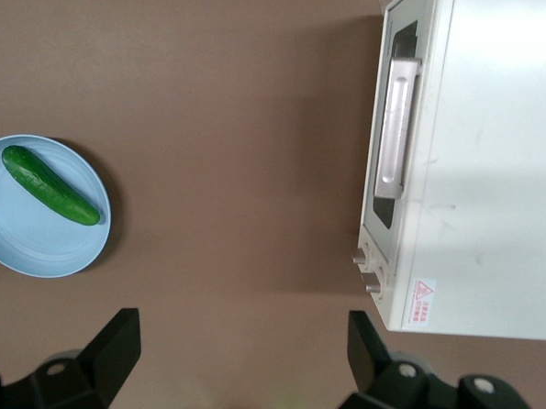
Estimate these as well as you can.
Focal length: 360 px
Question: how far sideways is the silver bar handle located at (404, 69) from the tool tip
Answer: Right 12.9 cm.

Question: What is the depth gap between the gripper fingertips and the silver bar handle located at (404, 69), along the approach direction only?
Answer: Roughly 18.7 cm.

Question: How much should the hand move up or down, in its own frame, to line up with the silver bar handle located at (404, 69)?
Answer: Up 14.1 cm.

